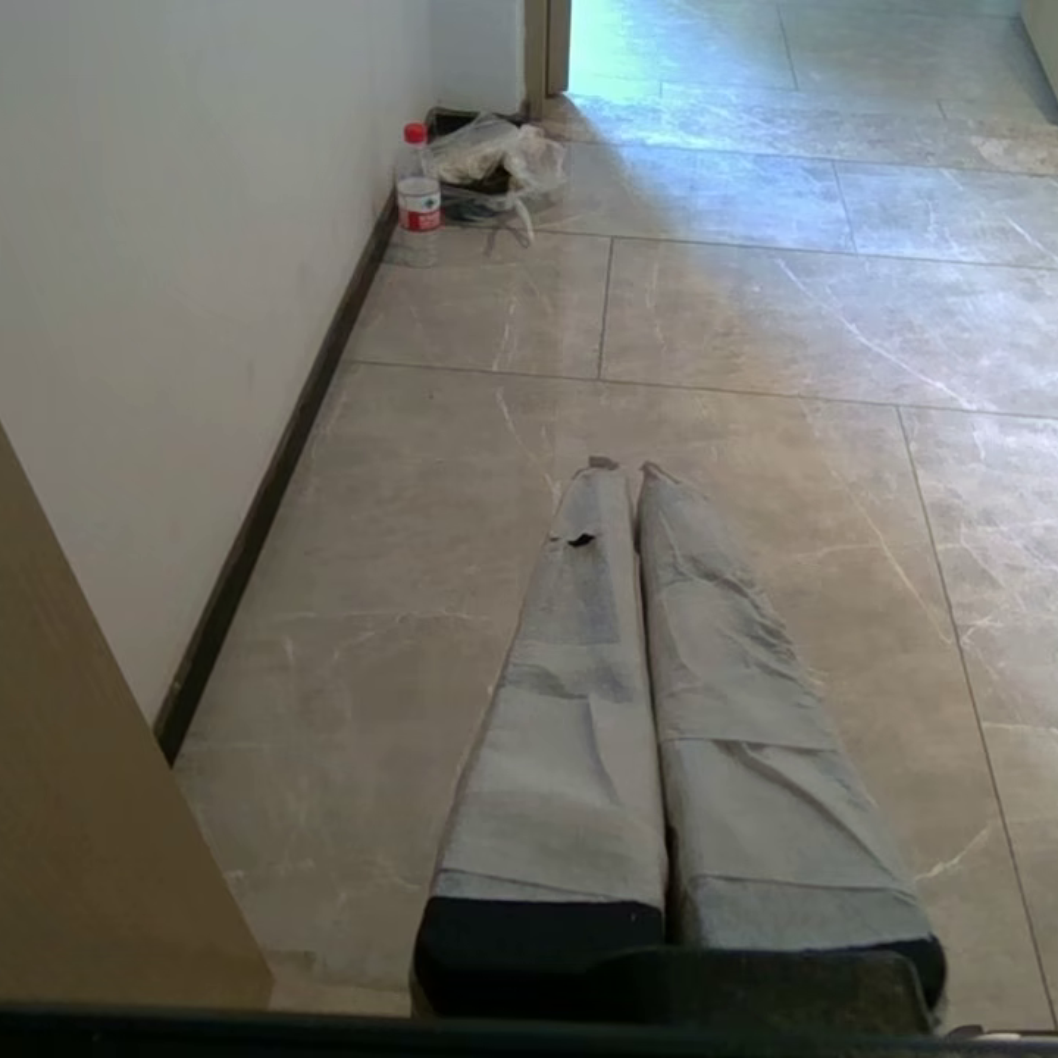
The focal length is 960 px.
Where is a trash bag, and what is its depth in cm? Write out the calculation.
Location: (497, 156)
Edges: (476, 222), (511, 124)
Apparent size = sqrt((511 - 476)^2 + (222 - 124)^2) = 104 px
Physical size: about 16.6 cm
Distance from the camera = focal length * physical size / apparent size = 960 * 16.6 / 104 = 153.2 cm
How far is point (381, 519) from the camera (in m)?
1.107
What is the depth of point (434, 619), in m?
1.004
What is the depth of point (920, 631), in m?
1.003
